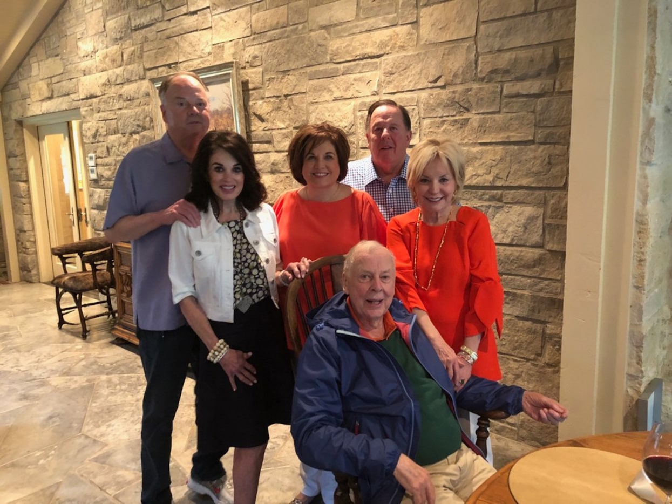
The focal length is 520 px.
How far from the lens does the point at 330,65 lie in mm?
2953

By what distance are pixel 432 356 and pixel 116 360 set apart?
10.6 feet

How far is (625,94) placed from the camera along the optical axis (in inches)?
72.3

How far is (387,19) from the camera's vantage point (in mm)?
2658

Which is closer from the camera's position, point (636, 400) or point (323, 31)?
point (636, 400)

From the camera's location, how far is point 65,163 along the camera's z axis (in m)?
6.07

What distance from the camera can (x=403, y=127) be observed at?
218cm

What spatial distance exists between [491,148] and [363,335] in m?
1.31

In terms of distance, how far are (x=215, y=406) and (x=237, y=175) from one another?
2.59 ft

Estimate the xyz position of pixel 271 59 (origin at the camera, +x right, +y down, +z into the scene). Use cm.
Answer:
(-41, -121, 325)

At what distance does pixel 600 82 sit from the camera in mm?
1857

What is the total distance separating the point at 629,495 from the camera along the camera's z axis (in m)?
0.97

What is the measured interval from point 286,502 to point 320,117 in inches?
81.1

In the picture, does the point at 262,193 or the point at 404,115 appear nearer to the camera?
the point at 262,193

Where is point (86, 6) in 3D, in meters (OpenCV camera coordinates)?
(-2.28, -2.24, 4.71)

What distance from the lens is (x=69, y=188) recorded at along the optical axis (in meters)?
6.06

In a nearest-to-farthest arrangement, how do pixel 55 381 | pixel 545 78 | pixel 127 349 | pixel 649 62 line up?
pixel 649 62 < pixel 545 78 < pixel 55 381 < pixel 127 349

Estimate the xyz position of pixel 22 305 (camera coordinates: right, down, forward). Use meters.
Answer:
(-3.41, 0.58, 5.60)

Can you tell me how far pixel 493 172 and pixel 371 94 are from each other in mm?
845

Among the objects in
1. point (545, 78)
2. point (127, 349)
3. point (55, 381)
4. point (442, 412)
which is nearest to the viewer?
point (442, 412)

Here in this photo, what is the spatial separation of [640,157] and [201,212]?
1547 millimetres

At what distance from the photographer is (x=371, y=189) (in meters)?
2.25

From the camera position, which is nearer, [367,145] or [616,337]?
[616,337]
